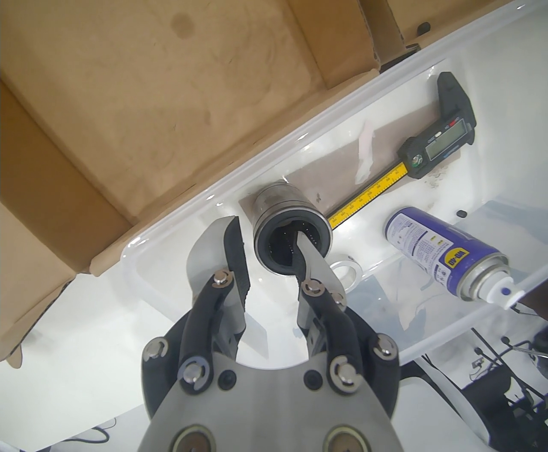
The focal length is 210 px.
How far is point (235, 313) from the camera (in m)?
0.090
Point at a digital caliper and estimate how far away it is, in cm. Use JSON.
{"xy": [441, 141], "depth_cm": 16.6}
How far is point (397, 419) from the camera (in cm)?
36.3
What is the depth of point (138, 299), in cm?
22.5
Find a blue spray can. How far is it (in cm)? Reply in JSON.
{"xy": [445, 257], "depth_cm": 14.9}
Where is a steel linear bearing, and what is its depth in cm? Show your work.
Position in the image: (287, 204)
Edge pixels: (253, 245), (315, 207)
Apparent size = √((315 - 253)² + (245 - 207)²) = 73 px
True size ≈ 4.5 cm
Depth = focal length · true size / apparent size = 210 · 4.5 / 73 = 12.9 cm
